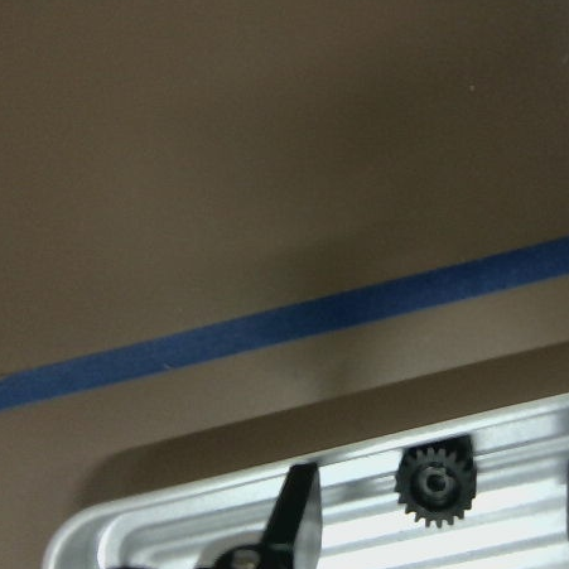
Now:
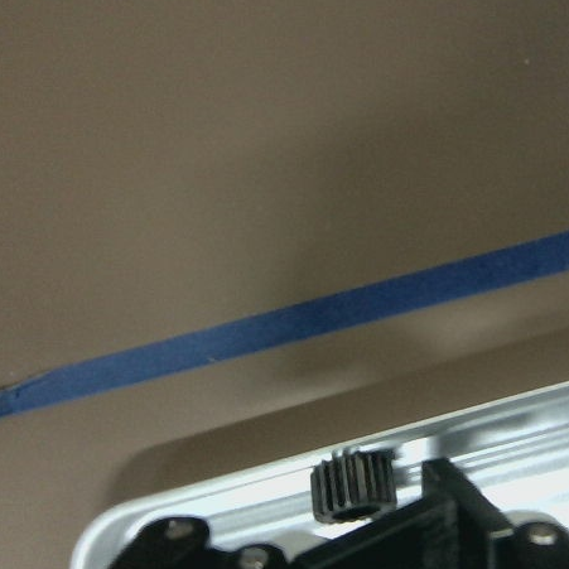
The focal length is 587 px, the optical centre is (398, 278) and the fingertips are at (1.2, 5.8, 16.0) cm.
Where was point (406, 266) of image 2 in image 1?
[356, 282]
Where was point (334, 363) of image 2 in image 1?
[286, 376]
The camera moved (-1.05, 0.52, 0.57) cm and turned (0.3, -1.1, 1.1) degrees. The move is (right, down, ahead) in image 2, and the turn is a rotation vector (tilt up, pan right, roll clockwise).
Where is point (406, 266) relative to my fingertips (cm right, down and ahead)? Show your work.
Same point in image 1: (356, 282)
Lens distortion: small
Without the rotation = (356, 282) rotated by (-0.3, 1.1, -1.1) degrees = (367, 286)
Shift in x = 367 − 406 = -39 px
Pixels from centre = 367 − 398 = -31 px
Depth = (focal length × move right − pixels from centre × move ahead) ÷ shift = (587 × (-1.05) − (-31) × 0.57) ÷ (-39) = (-616.35 − (-17.67)) ÷ (-39) = -598.68 ÷ (-39) = 15.4 cm
Right of the camera = (x − centre x) × depth ÷ focal length = (406 − 398) × 15.4 ÷ 587 = 0.2 cm
Down from the camera = (y − centre y) × depth ÷ focal length = (266 − 278) × 15.4 ÷ 587 = -0.3 cm
Offset = (right, down, depth) − fingertips = (0.2, -0.3, 15.4) − (1.2, 5.8, 16.0) = (-1.0, -6.1, -0.6) cm
Would closing now pinch that exact spot? no
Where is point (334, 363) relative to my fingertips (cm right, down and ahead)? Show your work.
Same point in image 1: (286, 376)
Lens distortion: small
Without the rotation = (286, 376) rotated by (-0.3, 1.1, -1.1) degrees = (299, 381)
Shift in x = 299 − 334 = -35 px
Pixels from centre = 299 − 398 = -99 px
Depth = (focal length × move right − pixels from centre × move ahead) ÷ shift = (587 × (-1.05) − (-99) × 0.57) ÷ (-35) = (-616.35 − (-56.43)) ÷ (-35) = -559.92 ÷ (-35) = 16.0 cm
Right of the camera = (x − centre x) × depth ÷ focal length = (334 − 398) × 16.0 ÷ 587 = -1.7 cm
Down from the camera = (y − centre y) × depth ÷ focal length = (363 − 278) × 16.0 ÷ 587 = 2.3 cm
Offset = (right, down, depth) − fingertips = (-1.7, 2.3, 16.0) − (1.2, 5.8, 16.0) = (-2.9, -3.5, 0.0) cm
Would closing now pinch that exact spot? no
